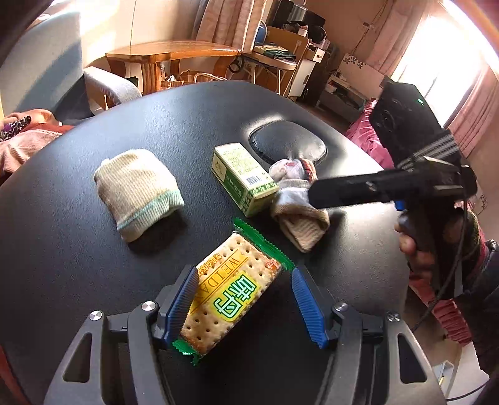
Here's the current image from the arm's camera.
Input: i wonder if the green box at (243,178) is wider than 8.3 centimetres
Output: no
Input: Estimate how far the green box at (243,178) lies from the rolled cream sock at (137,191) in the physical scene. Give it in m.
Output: Around 0.093 metres, point to point.
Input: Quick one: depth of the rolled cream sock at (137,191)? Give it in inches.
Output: The camera is 5.1 inches from the rolled cream sock at (137,191).
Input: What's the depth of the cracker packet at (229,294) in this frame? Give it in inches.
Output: The depth is 4.7 inches.
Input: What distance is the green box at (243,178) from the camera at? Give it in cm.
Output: Close to 17.0 centimetres.
